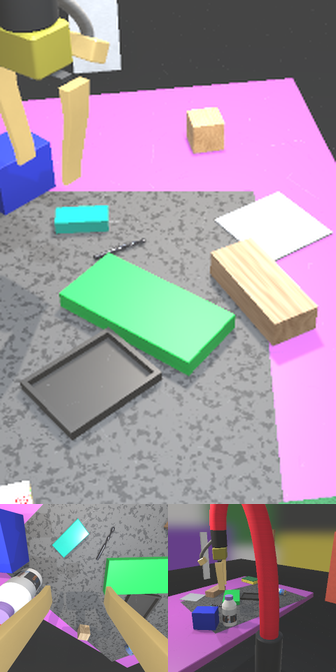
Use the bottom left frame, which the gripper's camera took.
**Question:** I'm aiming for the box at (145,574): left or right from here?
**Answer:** The box at (145,574) is positioned to the gripper's right.

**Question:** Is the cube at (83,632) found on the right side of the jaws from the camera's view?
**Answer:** yes

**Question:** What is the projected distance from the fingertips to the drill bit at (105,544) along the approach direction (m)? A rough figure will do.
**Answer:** The axial distance from the jaws to the drill bit at (105,544) is 0.11 m.

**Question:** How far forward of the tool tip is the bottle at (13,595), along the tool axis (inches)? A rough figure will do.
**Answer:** The approach depth from the fingertips to the bottle at (13,595) is about 1 in.

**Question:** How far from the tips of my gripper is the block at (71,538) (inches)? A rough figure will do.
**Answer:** Measured from the fingertips, the block at (71,538) is 4 in away.

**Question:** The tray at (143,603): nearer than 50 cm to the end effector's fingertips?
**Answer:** yes

